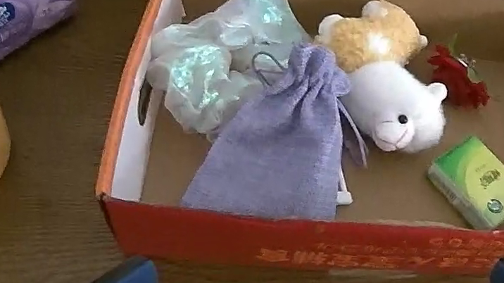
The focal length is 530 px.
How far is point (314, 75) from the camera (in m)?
0.34
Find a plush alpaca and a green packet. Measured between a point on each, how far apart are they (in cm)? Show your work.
Plush alpaca: pixel (387, 89), depth ≈ 36.9 cm
Green packet: pixel (479, 183), depth ≈ 36.9 cm
Offset in the image plane ≈ 9.5 cm
Depth offset = 36.9 - 36.9 = 0.0 cm
Straight-line distance = √(offset in the image plane² + depth offset²) = √(9.5² + 0.0²) = 9.5 cm
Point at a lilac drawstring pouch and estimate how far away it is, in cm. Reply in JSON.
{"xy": [278, 139], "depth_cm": 33.7}
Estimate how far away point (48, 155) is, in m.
0.34
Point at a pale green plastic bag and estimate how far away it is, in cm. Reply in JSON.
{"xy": [216, 55], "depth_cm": 33.9}
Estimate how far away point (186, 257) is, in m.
0.31
